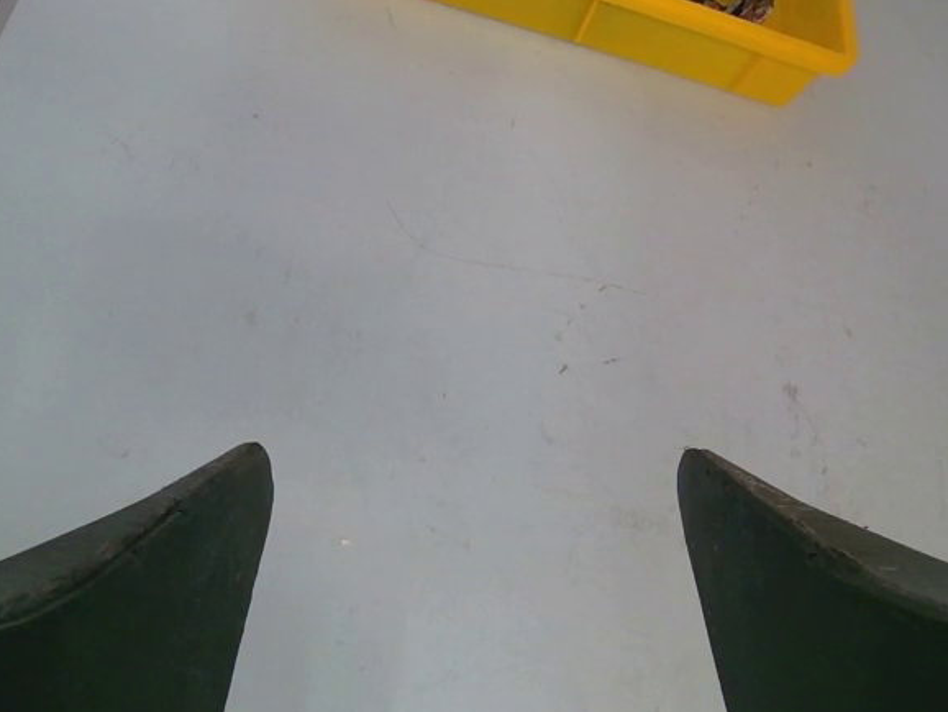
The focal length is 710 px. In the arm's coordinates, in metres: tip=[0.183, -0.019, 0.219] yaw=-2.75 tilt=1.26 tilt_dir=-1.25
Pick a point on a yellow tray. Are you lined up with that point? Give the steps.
Yellow tray: pixel (637, 23)
Spot straight below the gripper: (370, 572)
Error right in the picture ≈ 0.154 m
Error up in the picture ≈ 0.356 m
Picture right, in the arm's axes = (cos(yaw), sin(yaw)) = (cos(-2.75), sin(-2.75)) = (-0.924, -0.382)
Picture up, in the arm's axes = (-sin(yaw), cos(yaw)) = (0.382, -0.924)
Move = error right × picture right + error up × picture up = 0.154 × (-0.924, -0.382) + 0.356 × (0.382, -0.924) = (-0.006, -0.388) m
New position = tip + move = (0.183, -0.019) + (-0.006, -0.388) = (0.177, -0.407) m
Length of the move = √((-0.006)² + (-0.388)²) = 0.388 m
Lined up (within 0.02 m)? 0.388 ≥ 0.02, so no
